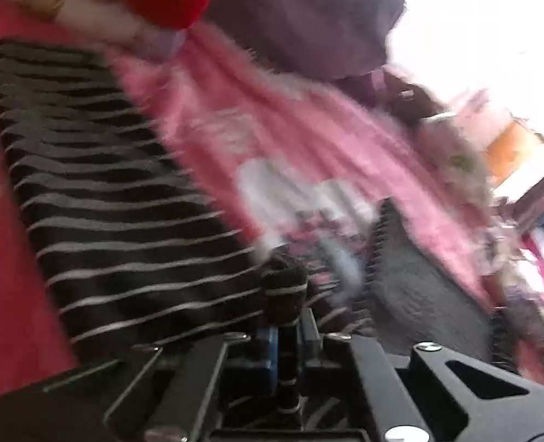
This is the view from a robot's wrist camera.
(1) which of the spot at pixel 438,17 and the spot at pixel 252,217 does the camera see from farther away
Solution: the spot at pixel 438,17
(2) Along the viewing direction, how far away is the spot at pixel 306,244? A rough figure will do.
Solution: around 0.29 m
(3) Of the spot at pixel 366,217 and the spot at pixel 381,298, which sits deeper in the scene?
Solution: the spot at pixel 366,217
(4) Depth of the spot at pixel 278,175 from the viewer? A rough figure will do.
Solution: around 0.33 m
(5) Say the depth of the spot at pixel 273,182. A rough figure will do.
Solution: around 0.32 m
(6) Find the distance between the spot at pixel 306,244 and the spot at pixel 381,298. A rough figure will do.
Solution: around 0.07 m
